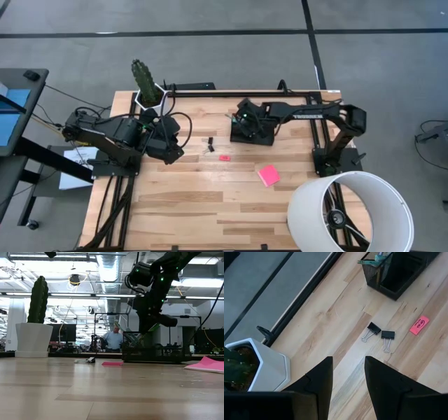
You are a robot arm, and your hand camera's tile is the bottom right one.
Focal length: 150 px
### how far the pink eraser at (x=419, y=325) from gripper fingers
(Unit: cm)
33.8 cm

